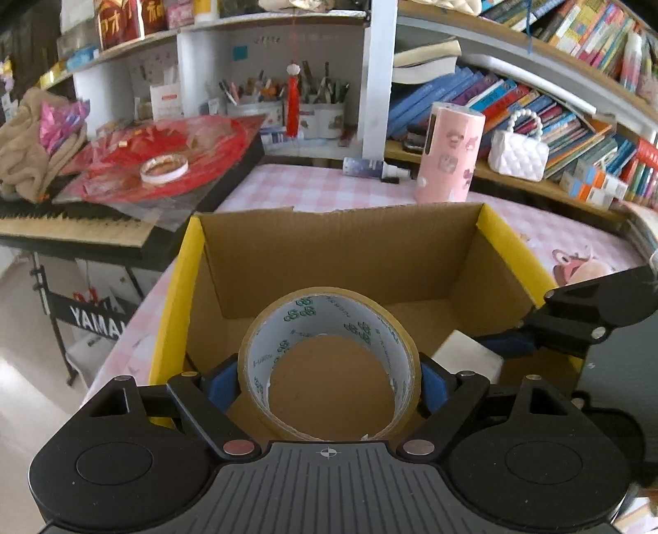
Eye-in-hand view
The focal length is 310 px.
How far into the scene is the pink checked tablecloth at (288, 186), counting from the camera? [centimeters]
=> 49.8 centimeters.
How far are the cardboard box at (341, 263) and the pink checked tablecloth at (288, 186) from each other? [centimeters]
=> 29.2 centimeters.
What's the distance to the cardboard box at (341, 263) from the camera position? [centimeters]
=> 25.8 centimeters.
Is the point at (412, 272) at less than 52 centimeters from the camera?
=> Yes.
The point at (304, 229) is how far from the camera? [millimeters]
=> 230 millimeters.
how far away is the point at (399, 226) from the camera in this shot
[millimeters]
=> 239 millimeters.
